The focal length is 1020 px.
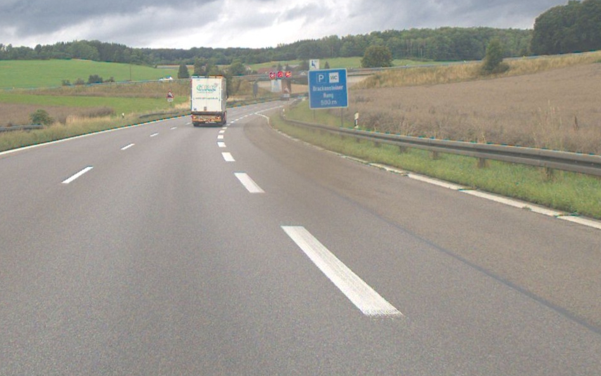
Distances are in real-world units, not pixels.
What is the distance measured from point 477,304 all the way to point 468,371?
230cm

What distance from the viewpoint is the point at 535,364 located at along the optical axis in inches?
260

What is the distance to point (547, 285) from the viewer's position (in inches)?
377

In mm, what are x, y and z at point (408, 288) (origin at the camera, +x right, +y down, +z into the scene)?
(945, 843, 9294)

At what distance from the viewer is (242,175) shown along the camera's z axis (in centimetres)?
2423

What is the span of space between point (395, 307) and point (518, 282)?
1857mm

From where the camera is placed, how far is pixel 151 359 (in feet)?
20.9

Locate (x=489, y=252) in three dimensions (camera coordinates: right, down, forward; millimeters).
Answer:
(2054, 665, 11626)

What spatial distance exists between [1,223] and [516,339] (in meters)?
8.23

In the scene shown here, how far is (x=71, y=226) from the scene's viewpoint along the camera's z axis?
13.4m

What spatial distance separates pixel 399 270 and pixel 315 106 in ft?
185

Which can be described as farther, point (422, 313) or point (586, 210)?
point (586, 210)

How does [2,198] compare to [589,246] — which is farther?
[2,198]

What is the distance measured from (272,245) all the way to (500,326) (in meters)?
4.61

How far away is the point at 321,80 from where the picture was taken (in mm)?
66312

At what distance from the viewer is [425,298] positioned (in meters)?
8.76

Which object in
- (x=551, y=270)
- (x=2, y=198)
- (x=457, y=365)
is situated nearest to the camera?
(x=457, y=365)

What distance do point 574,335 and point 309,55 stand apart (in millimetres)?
59240

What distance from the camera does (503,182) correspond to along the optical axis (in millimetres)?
19515

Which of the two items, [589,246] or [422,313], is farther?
[589,246]

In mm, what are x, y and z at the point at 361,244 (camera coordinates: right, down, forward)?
(702, 619, 12126)

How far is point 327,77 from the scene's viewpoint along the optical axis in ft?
218

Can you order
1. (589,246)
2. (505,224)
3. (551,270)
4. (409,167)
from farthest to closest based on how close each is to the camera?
(409,167)
(505,224)
(589,246)
(551,270)
